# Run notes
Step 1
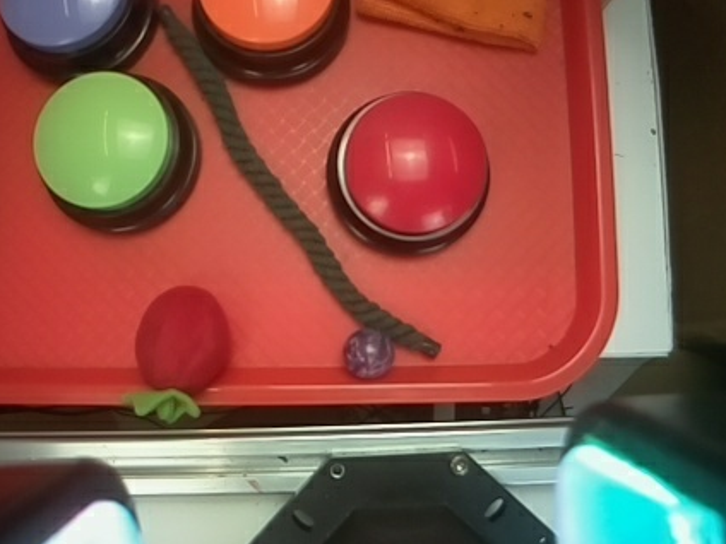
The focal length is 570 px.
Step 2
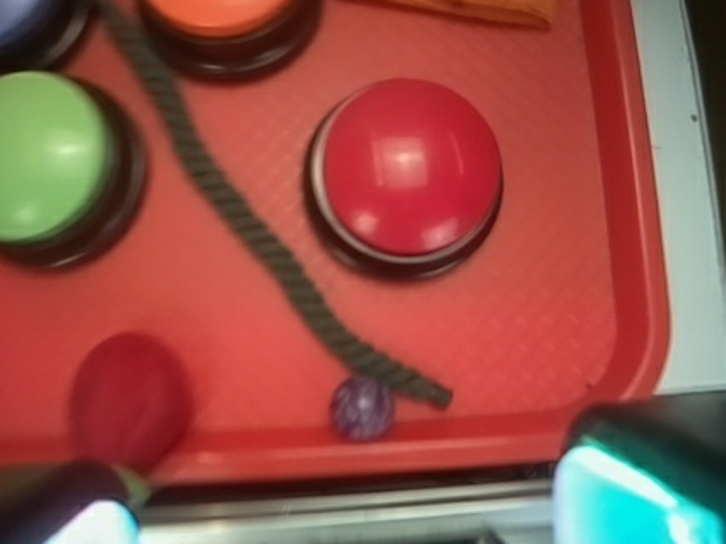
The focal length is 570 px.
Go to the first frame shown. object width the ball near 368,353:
2.5 centimeters
